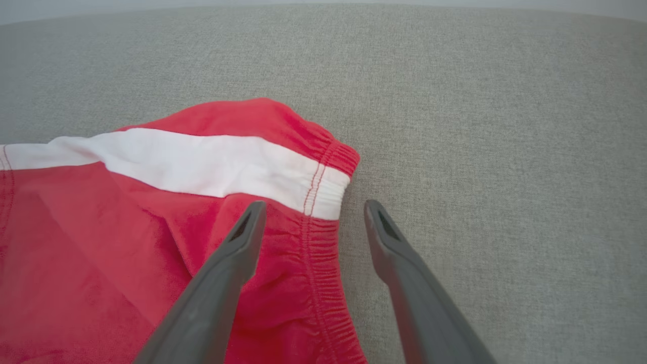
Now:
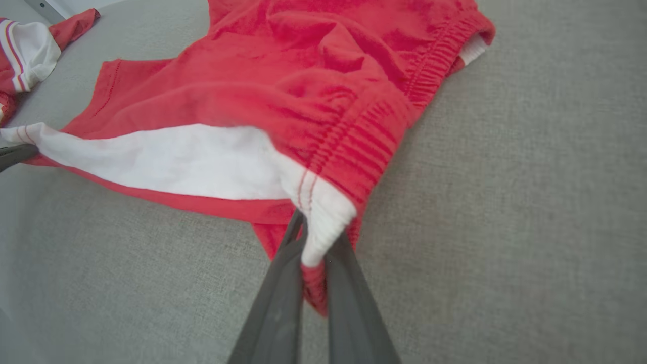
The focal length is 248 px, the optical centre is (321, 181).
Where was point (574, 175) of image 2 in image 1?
[467, 255]
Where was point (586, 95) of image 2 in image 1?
[476, 171]
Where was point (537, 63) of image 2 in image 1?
[437, 139]
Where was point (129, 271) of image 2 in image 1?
out of view
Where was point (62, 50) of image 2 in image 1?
out of view
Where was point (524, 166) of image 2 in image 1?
[427, 249]
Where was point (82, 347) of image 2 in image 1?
out of view
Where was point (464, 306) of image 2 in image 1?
out of view
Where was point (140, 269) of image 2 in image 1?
out of view
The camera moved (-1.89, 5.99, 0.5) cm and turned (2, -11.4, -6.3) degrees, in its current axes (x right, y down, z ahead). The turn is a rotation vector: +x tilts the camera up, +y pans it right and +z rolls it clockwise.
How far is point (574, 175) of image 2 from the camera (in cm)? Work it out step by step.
In image 1: (467, 255)
Lens distortion: too large to triangulate
Depth ≈ 11.5 cm
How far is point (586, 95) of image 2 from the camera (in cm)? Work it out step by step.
In image 1: (476, 171)
Lens distortion: too large to triangulate
Depth ≈ 13.1 cm
